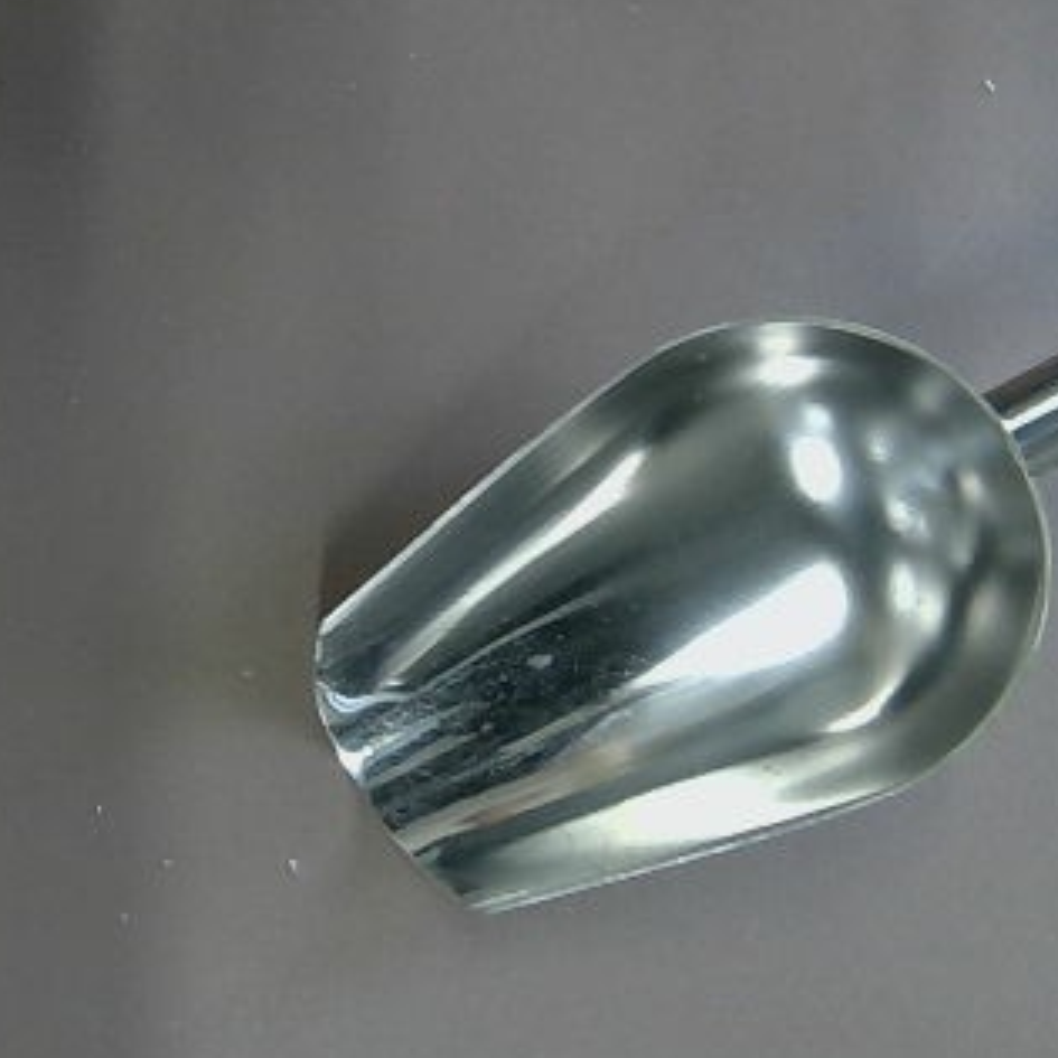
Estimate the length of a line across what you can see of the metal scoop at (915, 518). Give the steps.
Actual span ≈ 8.1 cm
Edges: (850, 324), (982, 719)
Span in pixels = √((982 − 850)² + (719 − 324)²) = 416 px
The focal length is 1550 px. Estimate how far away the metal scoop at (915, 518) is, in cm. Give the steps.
Depth = focal length × actual span ÷ span in pixels = 1550 × 8.1 ÷ 416 = 30.2 cm
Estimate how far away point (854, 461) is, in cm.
30.3
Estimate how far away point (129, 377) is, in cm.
33.0
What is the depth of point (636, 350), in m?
0.330
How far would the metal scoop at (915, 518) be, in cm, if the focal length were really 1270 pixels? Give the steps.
Depth = focal length × actual span ÷ span in pixels = 1270 × 8.1 ÷ 416 = 24.7 cm
